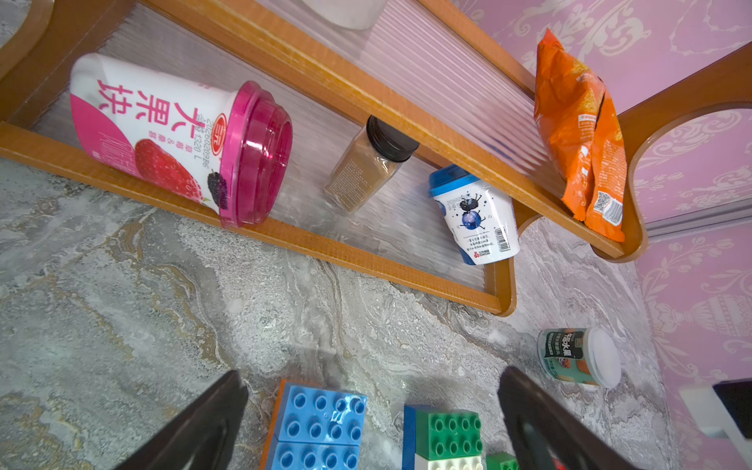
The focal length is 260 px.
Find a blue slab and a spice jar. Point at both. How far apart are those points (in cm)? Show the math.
Blue slab: pixel (317, 423), depth ≈ 18.9 cm
Spice jar: pixel (366, 171), depth ≈ 21.9 cm
Offset in the image plane ≈ 17.9 cm
Depth offset = 21.9 − 18.9 = 3.0 cm
Straight-line distance = √(offset in the image plane² + depth offset²) = √(17.9² + 3.0²) = 18.1 cm
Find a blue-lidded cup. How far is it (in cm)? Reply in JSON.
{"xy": [476, 219], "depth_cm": 29.7}
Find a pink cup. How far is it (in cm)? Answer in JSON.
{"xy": [163, 134], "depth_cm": 15.9}
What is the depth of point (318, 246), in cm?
24.7
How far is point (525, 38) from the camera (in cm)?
39.2
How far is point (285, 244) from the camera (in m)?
0.234
